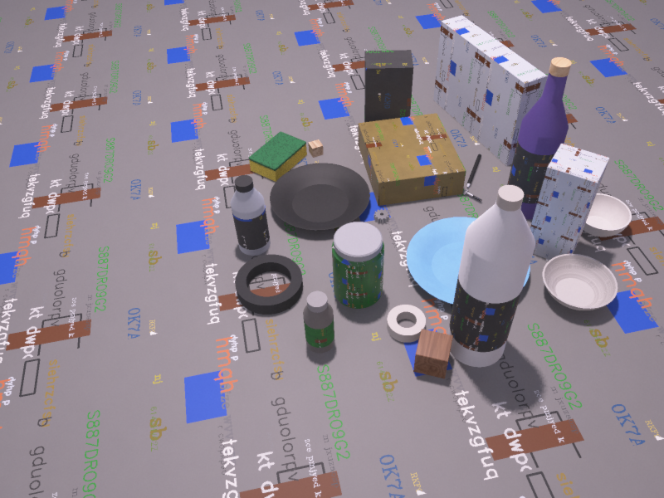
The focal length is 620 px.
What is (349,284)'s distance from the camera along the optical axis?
0.967 meters

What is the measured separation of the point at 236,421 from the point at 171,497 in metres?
0.132

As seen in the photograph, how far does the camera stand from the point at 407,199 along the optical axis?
46.59 inches

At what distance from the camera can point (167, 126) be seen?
138.6 centimetres

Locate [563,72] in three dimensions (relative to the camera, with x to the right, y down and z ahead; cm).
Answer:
(35.7, -27.2, 94.8)

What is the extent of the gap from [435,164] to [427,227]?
0.458 ft

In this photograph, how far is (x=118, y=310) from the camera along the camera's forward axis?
1.028 metres

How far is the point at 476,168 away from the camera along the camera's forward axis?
4.066 feet

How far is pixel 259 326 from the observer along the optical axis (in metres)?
0.996

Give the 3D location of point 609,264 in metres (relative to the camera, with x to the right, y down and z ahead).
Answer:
(0.479, 0.027, 1.063)

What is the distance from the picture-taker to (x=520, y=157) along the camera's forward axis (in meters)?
1.065

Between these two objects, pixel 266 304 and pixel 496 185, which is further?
pixel 496 185

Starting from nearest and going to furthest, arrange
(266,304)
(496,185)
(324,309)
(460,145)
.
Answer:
1. (324,309)
2. (266,304)
3. (496,185)
4. (460,145)

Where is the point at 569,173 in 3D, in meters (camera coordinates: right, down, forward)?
(0.364, -0.116, 0.942)

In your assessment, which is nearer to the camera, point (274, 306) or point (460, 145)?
point (274, 306)

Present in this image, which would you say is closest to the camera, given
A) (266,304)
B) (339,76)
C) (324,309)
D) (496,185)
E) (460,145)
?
(324,309)

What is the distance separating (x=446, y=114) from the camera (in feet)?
4.533

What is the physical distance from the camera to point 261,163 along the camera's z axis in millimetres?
1231

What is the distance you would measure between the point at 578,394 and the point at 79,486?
708mm

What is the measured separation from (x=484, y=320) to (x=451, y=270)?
0.221 metres

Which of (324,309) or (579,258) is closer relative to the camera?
(324,309)

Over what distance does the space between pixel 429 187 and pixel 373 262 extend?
0.978 feet

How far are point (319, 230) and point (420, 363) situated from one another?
1.140 ft
